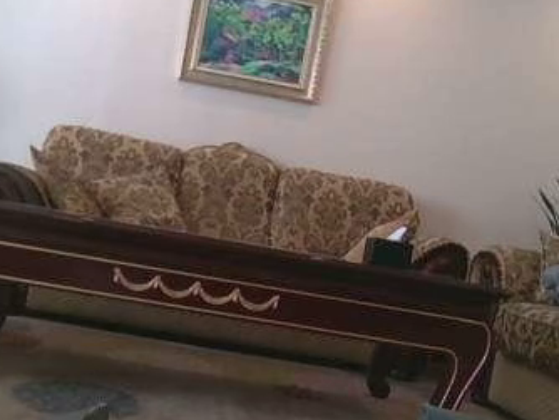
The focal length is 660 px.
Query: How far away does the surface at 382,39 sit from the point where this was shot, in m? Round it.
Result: The estimated depth of the surface at 382,39 from the camera is 4.0 m.
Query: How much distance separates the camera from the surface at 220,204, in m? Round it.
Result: Along the camera's viewing axis, the surface at 220,204 is 3.5 m out.
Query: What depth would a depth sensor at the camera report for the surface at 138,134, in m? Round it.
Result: The distance between the lens and the surface at 138,134 is 3.8 m.
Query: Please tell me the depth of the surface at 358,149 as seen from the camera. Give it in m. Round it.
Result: The scene depth at the surface at 358,149 is 4.0 m.
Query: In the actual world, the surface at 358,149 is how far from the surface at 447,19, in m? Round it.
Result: Measured in 3D, the distance from the surface at 358,149 to the surface at 447,19 is 0.9 m.
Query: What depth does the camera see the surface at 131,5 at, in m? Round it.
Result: The surface at 131,5 appears at a camera distance of 3.8 m.
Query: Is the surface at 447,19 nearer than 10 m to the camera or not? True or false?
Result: true
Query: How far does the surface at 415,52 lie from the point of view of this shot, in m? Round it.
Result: The depth of the surface at 415,52 is 4.0 m.
